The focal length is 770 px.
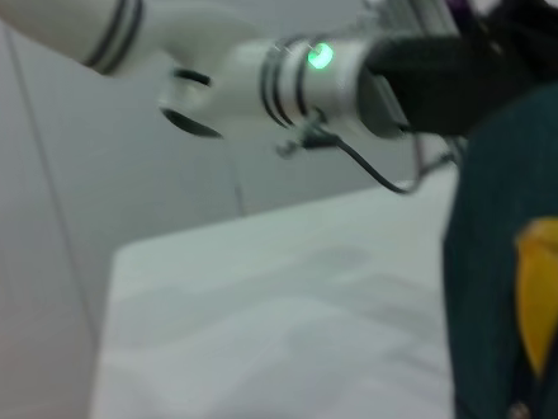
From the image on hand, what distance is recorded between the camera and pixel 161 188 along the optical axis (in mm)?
1453

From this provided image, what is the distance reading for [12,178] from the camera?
142.8cm

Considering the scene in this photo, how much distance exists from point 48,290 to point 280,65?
47.05 inches

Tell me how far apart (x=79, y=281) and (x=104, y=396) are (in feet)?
3.498

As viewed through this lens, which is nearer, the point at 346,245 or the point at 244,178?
the point at 346,245

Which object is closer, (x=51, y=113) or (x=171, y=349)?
(x=171, y=349)

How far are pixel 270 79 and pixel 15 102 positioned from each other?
3.451ft

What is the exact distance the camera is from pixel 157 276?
0.640 metres

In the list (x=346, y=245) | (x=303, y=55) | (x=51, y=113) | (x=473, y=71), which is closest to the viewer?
(x=473, y=71)

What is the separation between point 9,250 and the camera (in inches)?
58.31

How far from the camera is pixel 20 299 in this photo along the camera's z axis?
1.522m

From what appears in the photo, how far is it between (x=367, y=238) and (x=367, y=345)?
18.0cm

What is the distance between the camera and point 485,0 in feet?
3.483

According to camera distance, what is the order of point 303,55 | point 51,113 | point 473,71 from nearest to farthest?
point 473,71 → point 303,55 → point 51,113

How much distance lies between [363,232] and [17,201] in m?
0.966

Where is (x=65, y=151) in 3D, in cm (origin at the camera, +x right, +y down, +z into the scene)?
(-39.8, -10.8, 141.7)

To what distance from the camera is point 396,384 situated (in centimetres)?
44.4

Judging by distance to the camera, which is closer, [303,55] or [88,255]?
[303,55]

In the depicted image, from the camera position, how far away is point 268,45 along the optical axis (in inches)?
18.56

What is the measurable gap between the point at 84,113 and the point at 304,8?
0.441 m

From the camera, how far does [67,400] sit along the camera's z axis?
5.308 ft

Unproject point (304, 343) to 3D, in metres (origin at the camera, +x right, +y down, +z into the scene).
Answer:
(0.017, 0.087, 0.503)

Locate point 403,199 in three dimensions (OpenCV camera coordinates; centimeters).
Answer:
(11.8, -0.9, 73.5)
